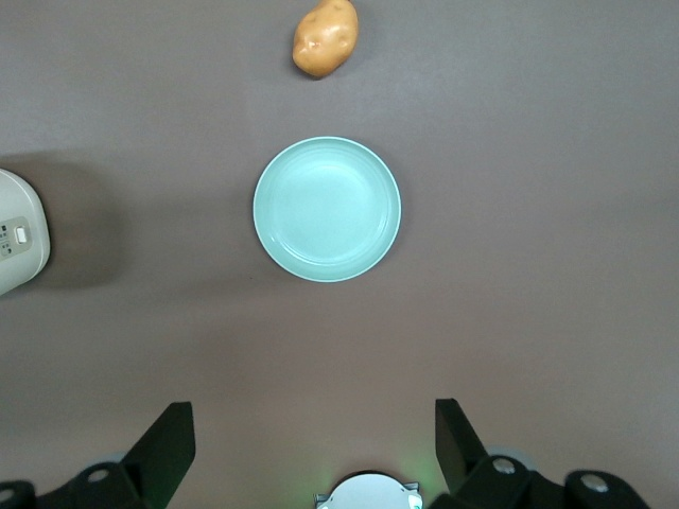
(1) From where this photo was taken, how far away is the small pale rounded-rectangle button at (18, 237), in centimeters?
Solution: 48.5 cm.
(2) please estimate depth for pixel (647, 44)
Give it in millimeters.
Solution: 528 mm.
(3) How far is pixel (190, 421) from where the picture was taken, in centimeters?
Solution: 13.6 cm.
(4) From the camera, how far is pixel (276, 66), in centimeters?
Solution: 51.4 cm.
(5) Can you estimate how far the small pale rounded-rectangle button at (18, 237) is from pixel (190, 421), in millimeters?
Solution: 493 mm.
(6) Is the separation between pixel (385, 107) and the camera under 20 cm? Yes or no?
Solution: No.
